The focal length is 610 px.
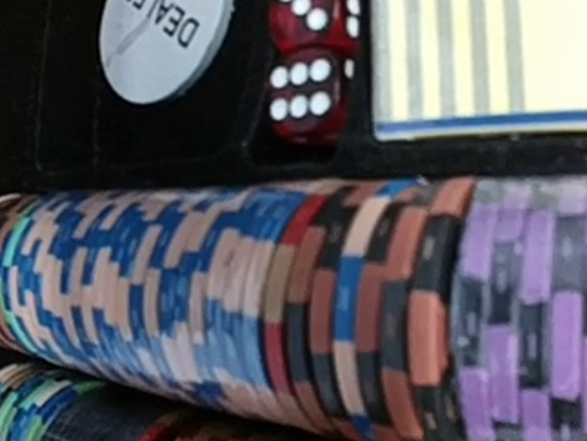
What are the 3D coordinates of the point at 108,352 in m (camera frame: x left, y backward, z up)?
(0.033, -0.102, -0.023)

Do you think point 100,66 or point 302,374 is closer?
point 302,374

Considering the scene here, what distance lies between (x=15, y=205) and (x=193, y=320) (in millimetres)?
71

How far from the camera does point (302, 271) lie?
0.077 metres

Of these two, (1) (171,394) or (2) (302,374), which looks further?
(1) (171,394)

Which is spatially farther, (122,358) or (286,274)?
(122,358)

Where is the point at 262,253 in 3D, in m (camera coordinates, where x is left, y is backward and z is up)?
(0.004, -0.081, -0.004)

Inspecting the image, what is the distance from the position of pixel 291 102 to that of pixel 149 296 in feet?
0.136

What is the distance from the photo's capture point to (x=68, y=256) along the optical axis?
0.107 metres

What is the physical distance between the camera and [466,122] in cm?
8.3

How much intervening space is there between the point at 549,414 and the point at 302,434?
0.154 feet

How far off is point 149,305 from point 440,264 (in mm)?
47

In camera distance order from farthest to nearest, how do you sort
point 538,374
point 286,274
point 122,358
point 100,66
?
point 100,66 → point 122,358 → point 286,274 → point 538,374

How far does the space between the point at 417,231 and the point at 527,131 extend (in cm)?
2.4

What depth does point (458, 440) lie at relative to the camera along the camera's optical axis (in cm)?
6.7

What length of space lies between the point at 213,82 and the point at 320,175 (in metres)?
0.051

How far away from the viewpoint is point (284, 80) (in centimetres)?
10.8

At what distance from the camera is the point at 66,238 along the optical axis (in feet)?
0.361

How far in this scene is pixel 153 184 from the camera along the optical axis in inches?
4.82

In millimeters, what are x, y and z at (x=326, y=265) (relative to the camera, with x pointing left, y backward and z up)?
(-4, -75, -6)

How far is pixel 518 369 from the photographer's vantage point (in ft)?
0.194

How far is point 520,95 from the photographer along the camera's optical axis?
7.8 centimetres

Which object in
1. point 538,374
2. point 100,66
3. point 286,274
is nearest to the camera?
point 538,374
